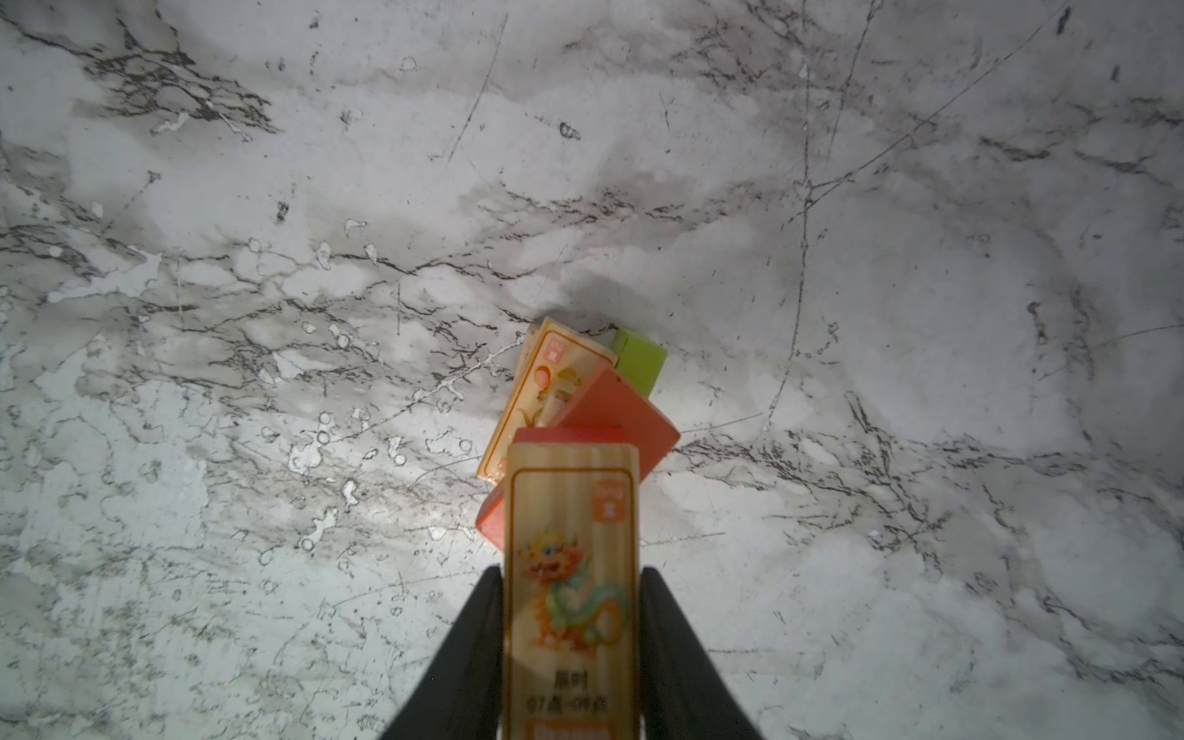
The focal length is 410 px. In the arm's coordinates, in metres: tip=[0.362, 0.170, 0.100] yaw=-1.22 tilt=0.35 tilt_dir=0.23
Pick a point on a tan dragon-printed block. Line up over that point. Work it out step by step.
Tan dragon-printed block: pixel (572, 512)
Spot straight below the gripper: (570, 591)
Gap right in the image ≈ 0.000 m
Gap up in the image ≈ 0.023 m
Image right, in the arm's axes = (cos(yaw), sin(yaw)) = (cos(-1.22), sin(-1.22)) = (0.344, -0.939)
Image up, in the arm's axes = (-sin(yaw), cos(yaw)) = (0.939, 0.344)
Move = gap right * image right + gap up * image up = 0.000 * (0.344, -0.939) + 0.023 * (0.939, 0.344) = (0.022, 0.008) m
Target = tip + move = (0.362, 0.170) + (0.022, 0.008) = (0.384, 0.178) m
Distance to move = sqrt(0.022^2 + 0.008^2) = 0.023 m
Lined up before moving (within 0.02 m)? 0.023 >= 0.02, so no
